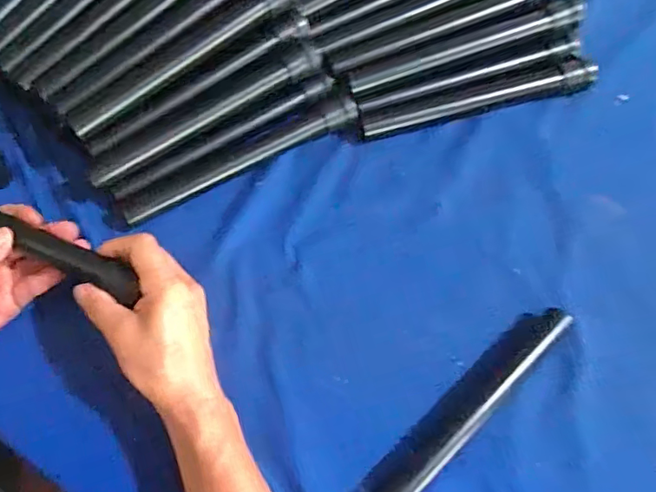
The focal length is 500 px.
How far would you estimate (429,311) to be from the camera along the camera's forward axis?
1.468 ft

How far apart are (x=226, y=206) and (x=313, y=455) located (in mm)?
237

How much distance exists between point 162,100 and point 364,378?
312mm

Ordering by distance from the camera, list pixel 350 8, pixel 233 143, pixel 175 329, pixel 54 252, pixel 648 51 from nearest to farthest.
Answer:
pixel 175 329 → pixel 54 252 → pixel 233 143 → pixel 350 8 → pixel 648 51

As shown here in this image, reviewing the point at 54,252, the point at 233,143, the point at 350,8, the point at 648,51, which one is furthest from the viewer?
the point at 648,51

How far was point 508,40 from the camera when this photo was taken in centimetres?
55.3

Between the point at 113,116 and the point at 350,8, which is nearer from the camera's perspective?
the point at 113,116

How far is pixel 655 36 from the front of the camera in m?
0.622

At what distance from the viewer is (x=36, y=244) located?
1.214 ft

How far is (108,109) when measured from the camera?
43.1cm

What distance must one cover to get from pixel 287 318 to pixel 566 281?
25.7 cm

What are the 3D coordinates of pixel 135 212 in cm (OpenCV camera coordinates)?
(-17.6, -3.0, 43.7)

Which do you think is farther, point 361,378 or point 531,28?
point 531,28

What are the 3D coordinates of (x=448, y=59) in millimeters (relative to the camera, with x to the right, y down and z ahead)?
(115, -184, 537)

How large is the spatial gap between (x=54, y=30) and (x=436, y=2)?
1.251 feet

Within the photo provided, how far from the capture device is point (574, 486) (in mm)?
414

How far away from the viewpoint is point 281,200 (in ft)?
1.572

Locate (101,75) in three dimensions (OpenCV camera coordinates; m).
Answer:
(-0.209, -0.156, 0.446)

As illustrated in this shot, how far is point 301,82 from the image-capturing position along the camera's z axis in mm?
501

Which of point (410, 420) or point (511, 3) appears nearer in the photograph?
point (410, 420)

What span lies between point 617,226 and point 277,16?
0.383 metres

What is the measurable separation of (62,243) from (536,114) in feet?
1.570

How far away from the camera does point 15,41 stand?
17.76 inches
